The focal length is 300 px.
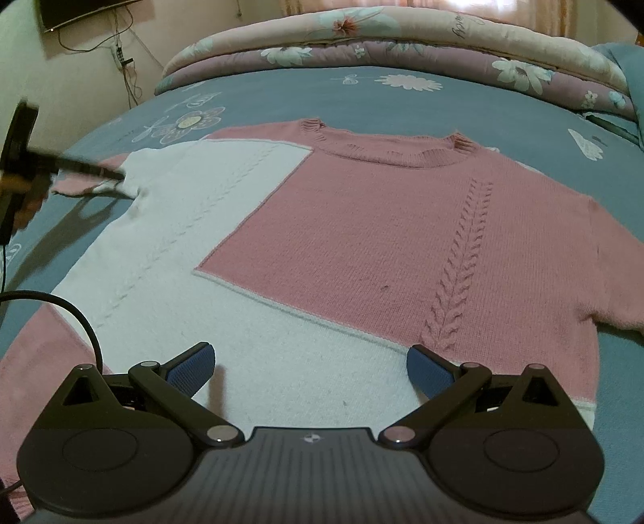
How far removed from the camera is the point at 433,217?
0.216m

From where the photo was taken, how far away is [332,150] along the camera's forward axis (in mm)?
308

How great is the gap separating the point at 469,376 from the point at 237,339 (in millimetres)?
128

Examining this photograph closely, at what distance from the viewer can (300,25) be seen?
0.693 metres

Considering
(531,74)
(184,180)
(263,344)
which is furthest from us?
(531,74)

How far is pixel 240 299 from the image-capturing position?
0.189 m

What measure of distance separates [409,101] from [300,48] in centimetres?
56.5

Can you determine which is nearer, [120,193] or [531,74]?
[120,193]

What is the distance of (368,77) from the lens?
1.866ft

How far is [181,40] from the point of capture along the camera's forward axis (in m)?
1.404

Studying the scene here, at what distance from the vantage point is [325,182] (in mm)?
267

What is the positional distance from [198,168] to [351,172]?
17.6 centimetres

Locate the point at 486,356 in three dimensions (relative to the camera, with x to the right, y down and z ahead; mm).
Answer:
(93, 43, 135)

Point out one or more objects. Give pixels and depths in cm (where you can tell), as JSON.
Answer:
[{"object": "blue bedspread", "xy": [403, 97], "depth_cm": 45.2}, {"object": "black cable", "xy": [77, 315]}, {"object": "folded floral quilt", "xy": [403, 44], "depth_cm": 61.4}]

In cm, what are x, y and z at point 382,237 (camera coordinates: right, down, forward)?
(5.0, -2.7, 20.9)

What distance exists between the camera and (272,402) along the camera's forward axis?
5.53 inches

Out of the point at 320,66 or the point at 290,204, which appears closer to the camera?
the point at 290,204
